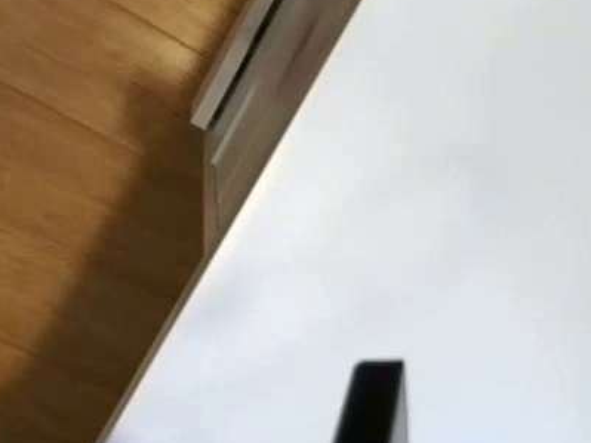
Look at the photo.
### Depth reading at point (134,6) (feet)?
4.2 feet

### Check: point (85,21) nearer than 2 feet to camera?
no

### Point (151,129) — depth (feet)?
4.4 feet

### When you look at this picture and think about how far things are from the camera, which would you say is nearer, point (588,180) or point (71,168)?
point (588,180)

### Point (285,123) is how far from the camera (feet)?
1.9 feet

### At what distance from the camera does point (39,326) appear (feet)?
4.5 feet

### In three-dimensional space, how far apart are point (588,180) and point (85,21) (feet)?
2.7 feet

